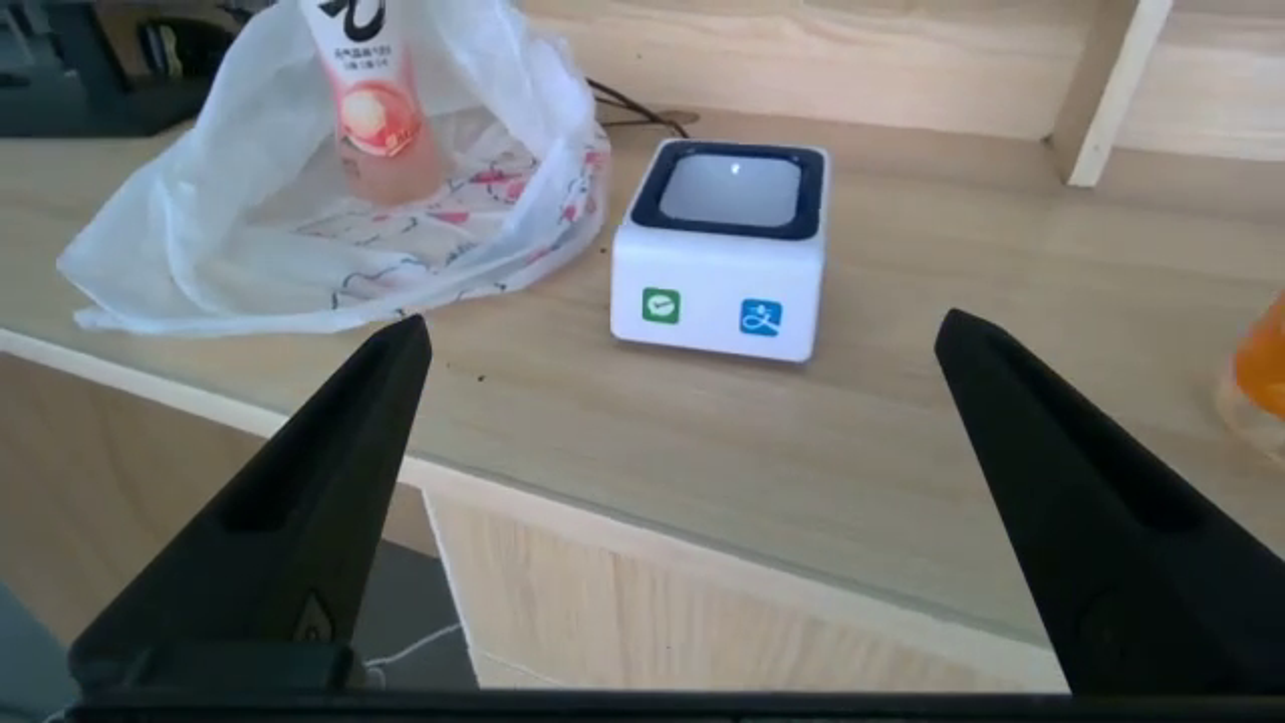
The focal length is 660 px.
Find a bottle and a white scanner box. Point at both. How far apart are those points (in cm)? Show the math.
Bottle: pixel (390, 157), depth ≈ 46.3 cm
White scanner box: pixel (719, 233), depth ≈ 30.1 cm
Gap in the image plane ≈ 22.9 cm
Depth gap = 46.3 - 30.1 = 16.2 cm
Distance = sqrt(gap in the image plane^2 + depth gap^2) = sqrt(22.9^2 + 16.2^2) = 28.1 cm
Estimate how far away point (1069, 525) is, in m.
0.084
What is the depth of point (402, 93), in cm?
45.1
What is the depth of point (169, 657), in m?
0.061
